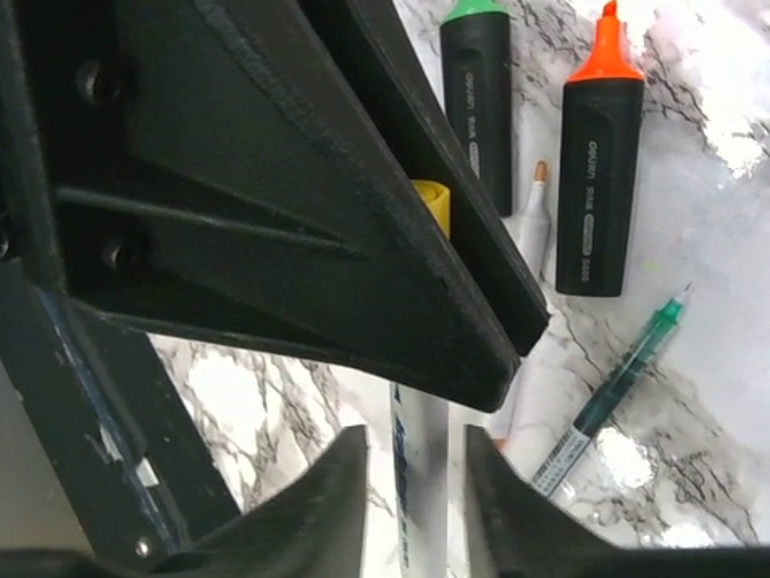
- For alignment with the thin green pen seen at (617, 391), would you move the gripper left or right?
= right
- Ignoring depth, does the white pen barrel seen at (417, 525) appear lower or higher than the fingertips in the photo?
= lower
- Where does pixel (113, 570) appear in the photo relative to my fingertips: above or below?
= below
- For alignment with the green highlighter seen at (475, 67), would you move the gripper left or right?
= right
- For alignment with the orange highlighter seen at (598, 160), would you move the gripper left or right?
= right
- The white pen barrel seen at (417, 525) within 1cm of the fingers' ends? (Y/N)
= N
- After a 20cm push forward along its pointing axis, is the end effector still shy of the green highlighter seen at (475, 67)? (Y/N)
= N
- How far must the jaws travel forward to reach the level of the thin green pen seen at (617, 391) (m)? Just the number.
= 0.055
